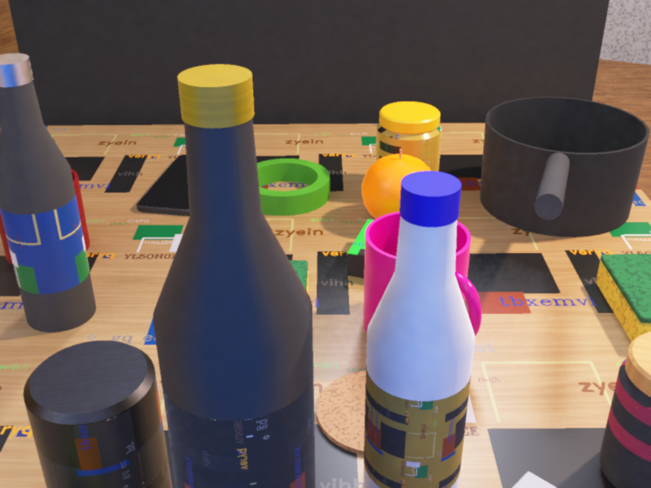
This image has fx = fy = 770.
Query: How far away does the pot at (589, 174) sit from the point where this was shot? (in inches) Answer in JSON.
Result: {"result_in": 30.3}
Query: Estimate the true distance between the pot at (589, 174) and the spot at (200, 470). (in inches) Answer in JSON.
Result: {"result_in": 21.3}
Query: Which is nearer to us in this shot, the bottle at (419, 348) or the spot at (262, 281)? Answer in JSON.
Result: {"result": "spot at (262, 281)"}
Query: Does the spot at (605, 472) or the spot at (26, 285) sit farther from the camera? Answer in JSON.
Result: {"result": "spot at (26, 285)"}
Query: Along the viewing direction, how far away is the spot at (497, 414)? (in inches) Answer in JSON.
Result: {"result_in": 22.7}
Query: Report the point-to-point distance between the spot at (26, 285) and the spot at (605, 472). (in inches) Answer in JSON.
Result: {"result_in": 18.5}
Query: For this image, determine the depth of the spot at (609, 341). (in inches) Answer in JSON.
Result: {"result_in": 25.7}
